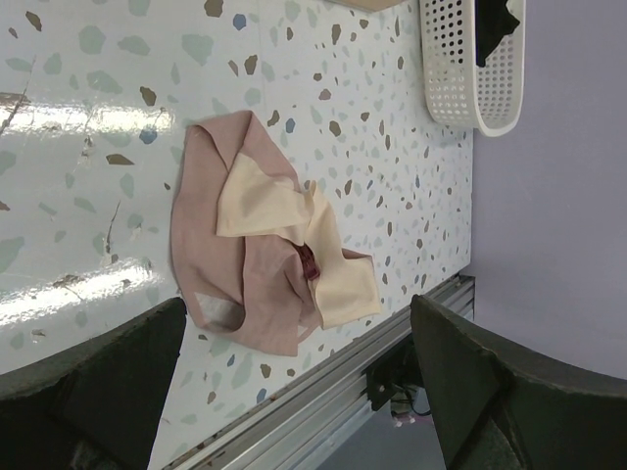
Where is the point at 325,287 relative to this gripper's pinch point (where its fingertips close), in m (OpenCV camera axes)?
(0.014, 0.021, 0.205)

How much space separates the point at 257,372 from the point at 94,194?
22.4 cm

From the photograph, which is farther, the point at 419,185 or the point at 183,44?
the point at 419,185

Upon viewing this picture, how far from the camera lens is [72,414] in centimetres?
7.7

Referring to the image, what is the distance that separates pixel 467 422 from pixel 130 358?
89 mm

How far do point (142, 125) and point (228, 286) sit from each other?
0.145m

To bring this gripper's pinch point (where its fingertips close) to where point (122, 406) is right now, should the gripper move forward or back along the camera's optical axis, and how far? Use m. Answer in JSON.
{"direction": "back", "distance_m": 0.050}

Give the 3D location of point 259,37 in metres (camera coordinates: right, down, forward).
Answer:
(-0.055, -0.181, 0.342)

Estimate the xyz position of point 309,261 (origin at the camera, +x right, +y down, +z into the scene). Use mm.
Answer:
(-10, 23, 372)

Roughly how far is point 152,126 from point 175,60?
56 millimetres

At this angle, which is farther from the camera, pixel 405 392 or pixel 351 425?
pixel 405 392

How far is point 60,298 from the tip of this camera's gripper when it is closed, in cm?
18.6

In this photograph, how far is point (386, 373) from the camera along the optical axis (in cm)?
55.0

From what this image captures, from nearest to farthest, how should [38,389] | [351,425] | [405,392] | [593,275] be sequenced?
[38,389]
[351,425]
[405,392]
[593,275]

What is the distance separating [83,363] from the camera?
0.277 ft

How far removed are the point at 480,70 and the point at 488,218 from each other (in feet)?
0.925

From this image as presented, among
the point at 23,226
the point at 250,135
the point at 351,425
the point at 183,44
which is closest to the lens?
the point at 23,226

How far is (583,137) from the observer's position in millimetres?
641

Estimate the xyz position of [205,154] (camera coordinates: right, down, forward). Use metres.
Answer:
(-0.093, -0.068, 0.311)

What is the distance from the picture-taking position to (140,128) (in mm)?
272

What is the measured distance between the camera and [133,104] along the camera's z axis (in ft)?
0.875

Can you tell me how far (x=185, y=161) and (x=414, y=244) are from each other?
405 millimetres

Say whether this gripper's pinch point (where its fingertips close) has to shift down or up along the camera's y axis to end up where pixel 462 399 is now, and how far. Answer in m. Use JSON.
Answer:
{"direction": "down", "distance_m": 0.017}

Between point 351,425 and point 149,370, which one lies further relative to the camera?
point 351,425

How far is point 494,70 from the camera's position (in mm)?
681

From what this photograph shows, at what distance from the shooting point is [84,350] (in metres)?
0.093

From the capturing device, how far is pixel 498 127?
0.610 metres
